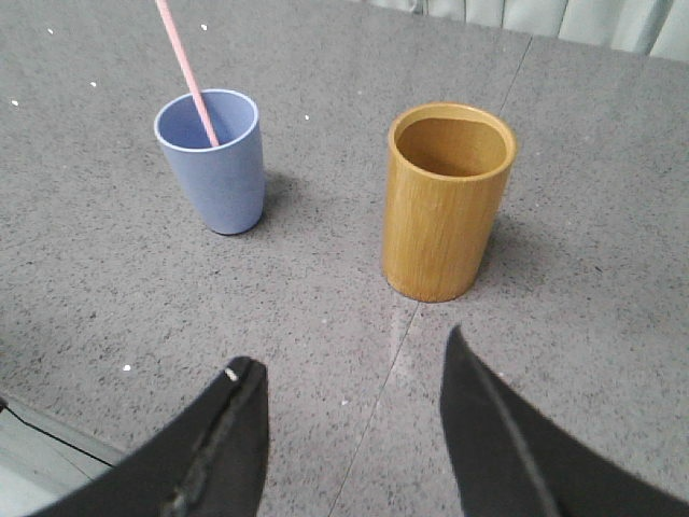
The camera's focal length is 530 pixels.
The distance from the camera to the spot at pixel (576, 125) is 56.7 cm.
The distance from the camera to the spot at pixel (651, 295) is 42.1 cm.
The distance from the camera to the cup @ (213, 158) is 38.9 cm.
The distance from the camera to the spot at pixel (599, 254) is 44.9 cm.
